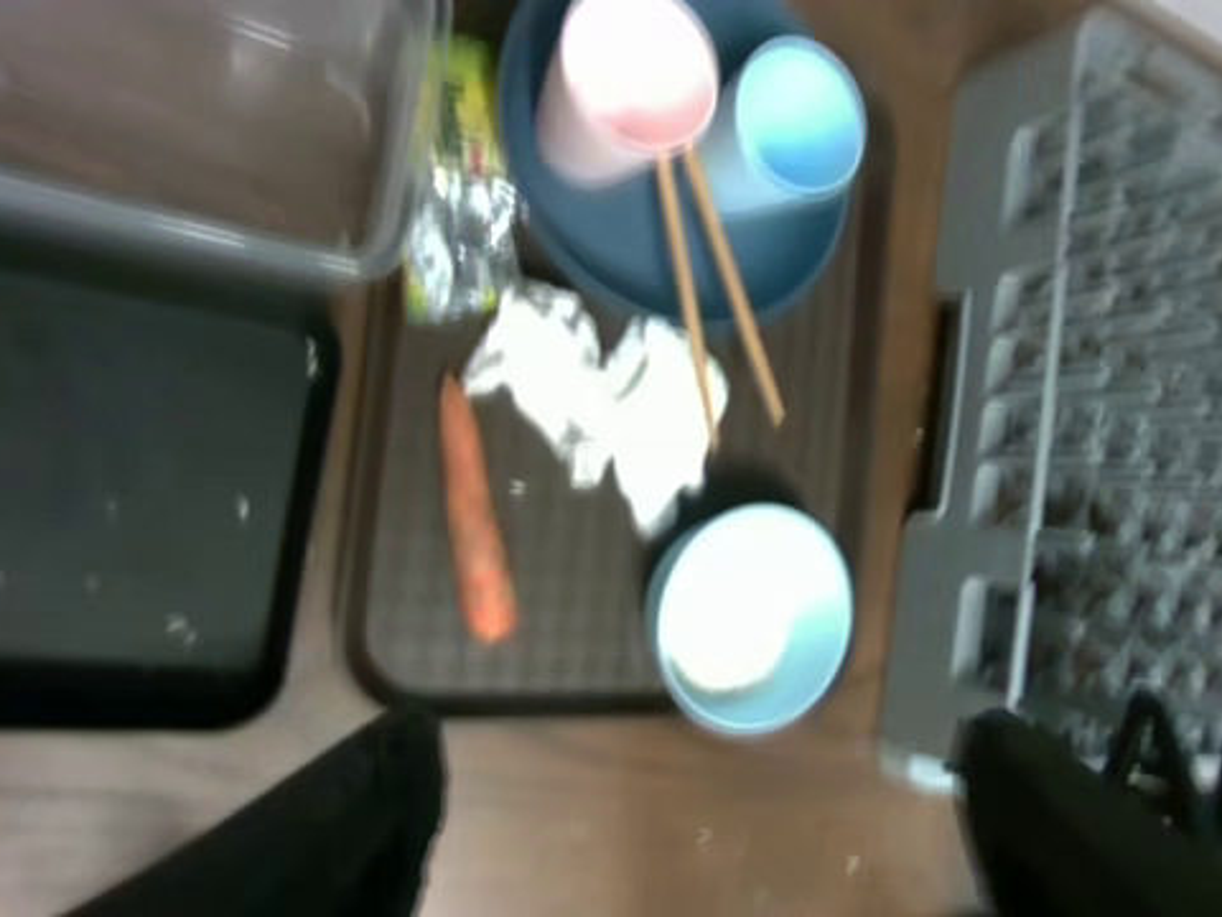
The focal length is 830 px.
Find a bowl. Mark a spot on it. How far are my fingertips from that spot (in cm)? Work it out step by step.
Where the fingertips would meet: at (690, 752), depth ≈ 9.5 cm
Bowl: at (752, 599), depth ≈ 48.4 cm
Forward = object depth − fingertip depth = 48.4 − 9.5 = 38.9 cm
Right of the fingertips ≈ 3.2 cm
Down from the fingertips ≈ 4.8 cm
Straight-line distance = √(forward² + right² + down²) = √(38.9² + 3.2² + 4.8²) = 39.3 cm
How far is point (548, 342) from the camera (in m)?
0.421
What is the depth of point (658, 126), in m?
0.381
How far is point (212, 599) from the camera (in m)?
0.366
